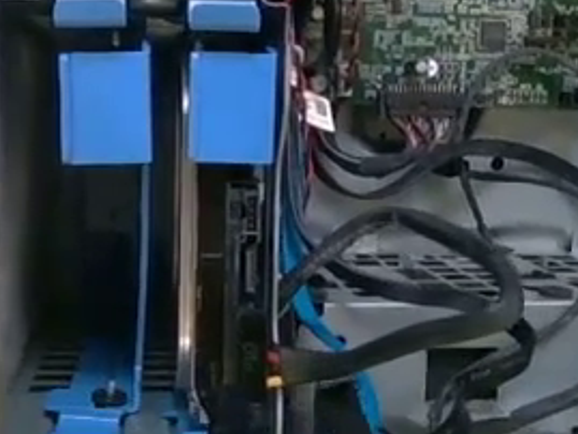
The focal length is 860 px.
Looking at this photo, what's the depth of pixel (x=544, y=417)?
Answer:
Roughly 11.4 inches
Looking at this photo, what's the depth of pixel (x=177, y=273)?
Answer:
Roughly 8.4 inches
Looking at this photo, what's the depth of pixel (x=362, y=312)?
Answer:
Roughly 10.8 inches
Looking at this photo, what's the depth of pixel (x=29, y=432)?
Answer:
Roughly 8.3 inches
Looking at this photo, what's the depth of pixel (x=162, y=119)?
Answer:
Roughly 8.2 inches
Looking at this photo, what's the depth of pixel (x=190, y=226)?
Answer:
Roughly 8.2 inches
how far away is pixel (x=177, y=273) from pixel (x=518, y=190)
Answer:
Roughly 8.1 inches
